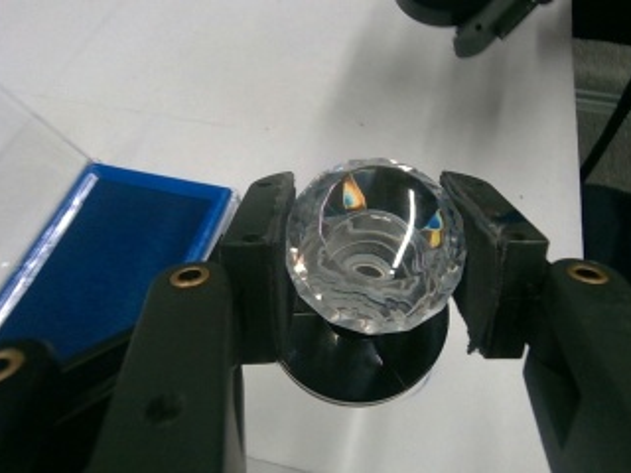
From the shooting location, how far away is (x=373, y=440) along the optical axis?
0.574ft

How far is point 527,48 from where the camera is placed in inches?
11.36

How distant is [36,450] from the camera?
58mm

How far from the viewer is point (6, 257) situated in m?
0.235

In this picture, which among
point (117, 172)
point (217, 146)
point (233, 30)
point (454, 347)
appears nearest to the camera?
point (454, 347)

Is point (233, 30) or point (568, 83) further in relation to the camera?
point (233, 30)

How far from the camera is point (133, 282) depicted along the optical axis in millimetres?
204

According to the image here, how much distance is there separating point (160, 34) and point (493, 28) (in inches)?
9.66

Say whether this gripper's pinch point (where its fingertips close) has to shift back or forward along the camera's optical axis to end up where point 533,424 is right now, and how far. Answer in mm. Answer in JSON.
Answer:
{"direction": "forward", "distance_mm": 65}

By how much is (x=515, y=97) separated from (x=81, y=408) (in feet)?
0.928

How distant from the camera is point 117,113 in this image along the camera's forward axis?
285 millimetres

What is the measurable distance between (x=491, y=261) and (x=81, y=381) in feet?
0.242

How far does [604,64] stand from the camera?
1167 millimetres

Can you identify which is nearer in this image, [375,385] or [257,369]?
[375,385]

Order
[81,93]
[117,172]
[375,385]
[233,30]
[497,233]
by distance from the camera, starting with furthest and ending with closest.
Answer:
[233,30] > [81,93] > [117,172] > [375,385] > [497,233]

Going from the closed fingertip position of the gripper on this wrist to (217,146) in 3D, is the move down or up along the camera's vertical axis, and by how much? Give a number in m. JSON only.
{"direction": "up", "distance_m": 0.050}

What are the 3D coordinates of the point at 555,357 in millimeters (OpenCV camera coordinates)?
(41, 21, 70)

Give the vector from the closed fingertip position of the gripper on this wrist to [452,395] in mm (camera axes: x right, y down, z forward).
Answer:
(47, 73, 74)

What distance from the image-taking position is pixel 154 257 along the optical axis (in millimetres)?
210

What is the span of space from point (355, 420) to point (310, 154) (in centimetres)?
14.8

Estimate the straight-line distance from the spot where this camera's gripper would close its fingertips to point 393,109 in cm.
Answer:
18.3

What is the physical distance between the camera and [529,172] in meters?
0.237

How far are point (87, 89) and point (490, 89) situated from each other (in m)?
0.269

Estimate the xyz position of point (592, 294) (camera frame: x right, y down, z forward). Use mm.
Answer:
(47, 10, 68)

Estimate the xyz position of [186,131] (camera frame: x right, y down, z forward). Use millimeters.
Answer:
(-80, -66, 272)

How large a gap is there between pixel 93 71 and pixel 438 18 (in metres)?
0.241

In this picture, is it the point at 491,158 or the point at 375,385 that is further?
the point at 491,158
